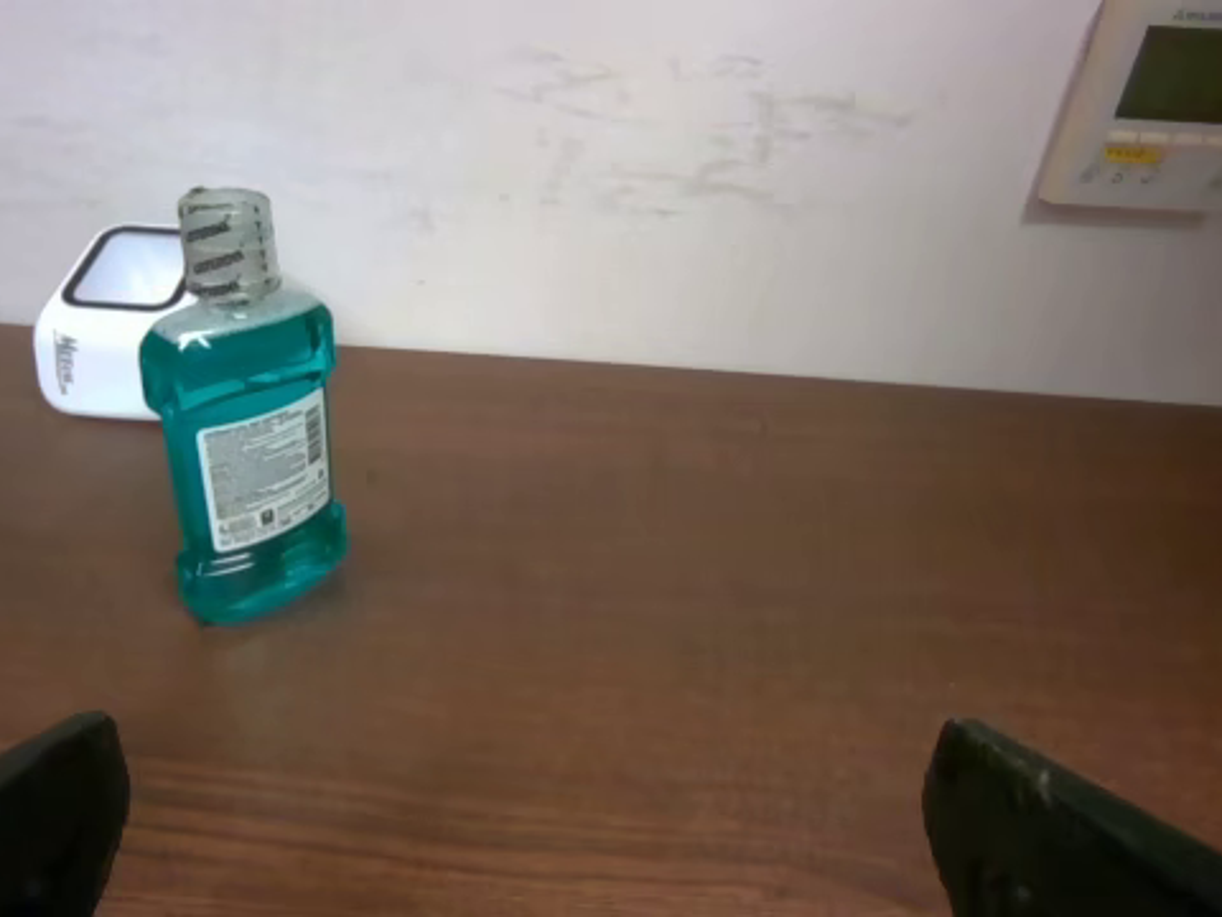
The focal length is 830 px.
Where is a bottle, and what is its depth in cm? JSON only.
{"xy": [238, 355], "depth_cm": 30.5}
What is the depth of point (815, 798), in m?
0.295
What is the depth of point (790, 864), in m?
0.271
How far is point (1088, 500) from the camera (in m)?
0.496
